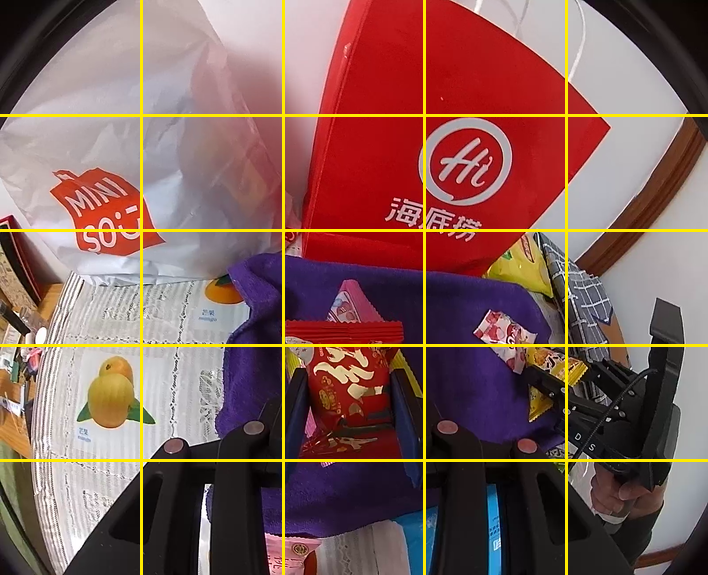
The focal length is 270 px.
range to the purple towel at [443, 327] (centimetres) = 27.6
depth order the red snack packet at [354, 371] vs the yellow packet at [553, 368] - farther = yellow packet
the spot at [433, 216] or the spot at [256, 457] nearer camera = spot at [256, 457]
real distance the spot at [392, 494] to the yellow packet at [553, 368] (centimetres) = 17.6
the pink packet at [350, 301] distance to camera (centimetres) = 18.8
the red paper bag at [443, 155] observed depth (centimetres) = 17.5
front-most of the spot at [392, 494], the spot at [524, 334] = spot at [392, 494]
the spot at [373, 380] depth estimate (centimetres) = 10.4
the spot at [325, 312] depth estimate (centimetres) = 24.9
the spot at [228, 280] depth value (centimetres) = 24.4
